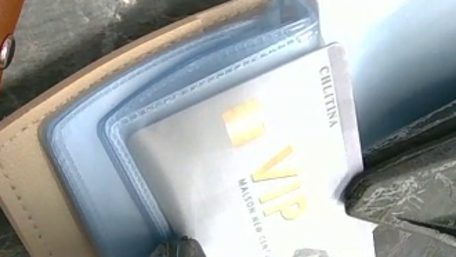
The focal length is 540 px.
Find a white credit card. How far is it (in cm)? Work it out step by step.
Location: (246, 170)
Endpoints: (176, 232), (359, 152)
Size in the image = √((359 − 176)² + (232 − 152)²) = 200 px
Actual size ≈ 5.4 cm
Distance from the camera = focal length × actual size / size in the image = 540 × 5.4 / 200 = 14.6 cm
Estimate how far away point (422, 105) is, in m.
0.162
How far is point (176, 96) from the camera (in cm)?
12.3
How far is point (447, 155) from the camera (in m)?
0.144
